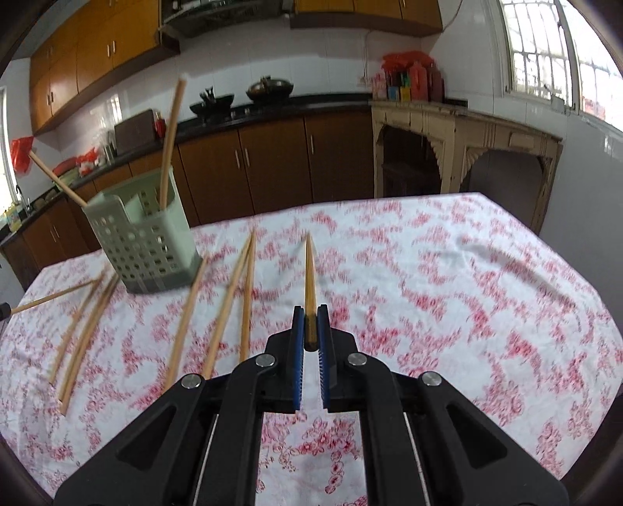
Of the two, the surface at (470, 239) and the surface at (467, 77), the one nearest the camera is the surface at (470, 239).
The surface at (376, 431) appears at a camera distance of 4.3cm.
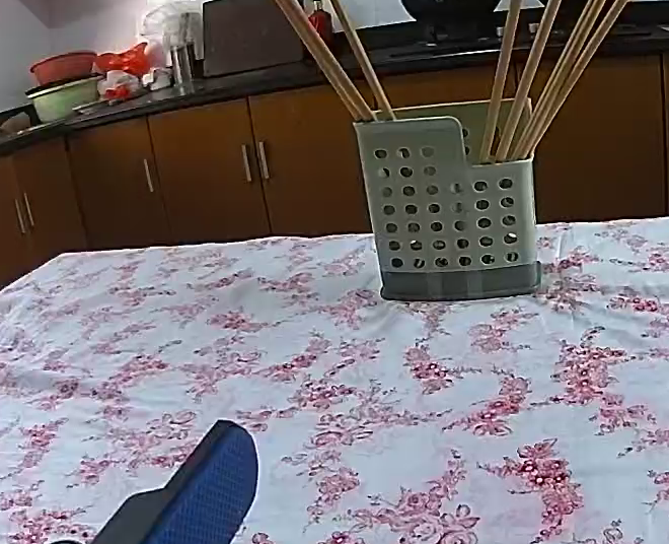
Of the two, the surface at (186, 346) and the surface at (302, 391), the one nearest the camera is the surface at (302, 391).
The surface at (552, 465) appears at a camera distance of 28.3cm.
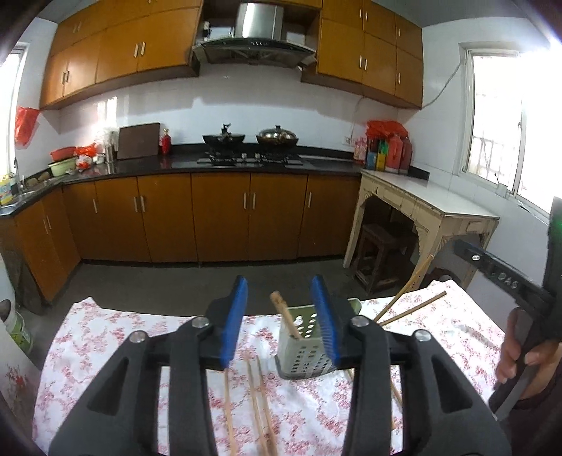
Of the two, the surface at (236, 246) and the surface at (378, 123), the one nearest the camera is the surface at (236, 246).
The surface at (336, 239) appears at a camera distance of 170.8cm.
